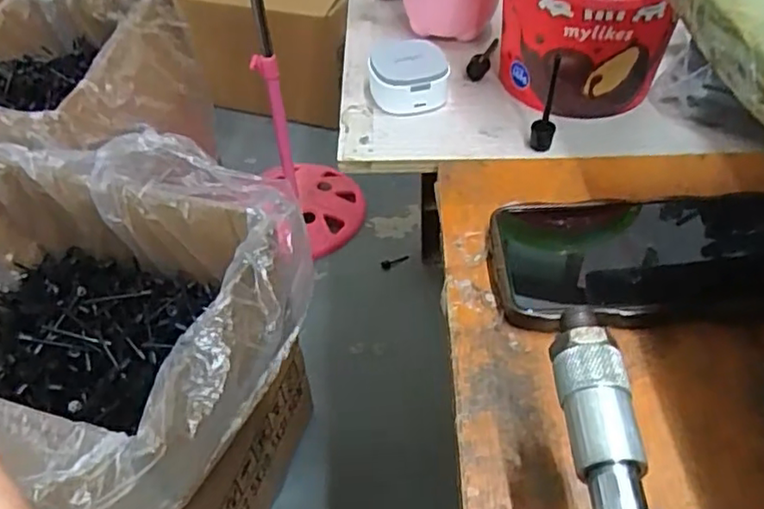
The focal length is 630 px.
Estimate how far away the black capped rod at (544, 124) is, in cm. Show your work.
Opposite edges: (554, 56), (542, 152)
Real size ≈ 6.0 cm
Apparent size = √((554 - 542)² + (152 - 56)²) = 97 px
Depth = focal length × real size / apparent size = 630 × 6.0 / 97 = 39.0 cm
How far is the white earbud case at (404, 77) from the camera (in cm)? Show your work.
Opposite edges: (368, 77), (449, 77)
Real size ≈ 5.8 cm
Apparent size = 449 - 368 = 81 px
Depth = focal length × real size / apparent size = 630 × 5.8 / 81 = 45.1 cm
